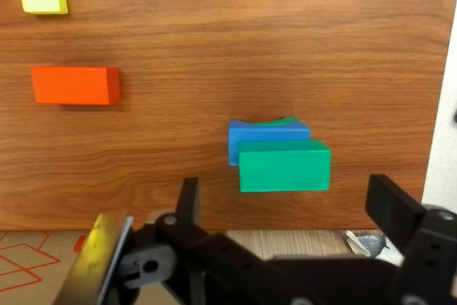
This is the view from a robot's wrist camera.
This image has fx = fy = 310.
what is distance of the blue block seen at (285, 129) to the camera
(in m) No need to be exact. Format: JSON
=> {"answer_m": 0.23}
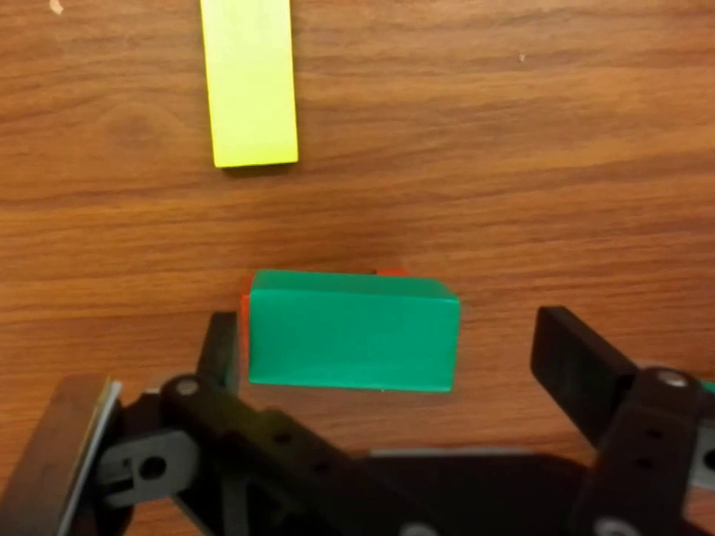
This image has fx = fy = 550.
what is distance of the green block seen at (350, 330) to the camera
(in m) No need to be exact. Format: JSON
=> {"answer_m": 0.16}
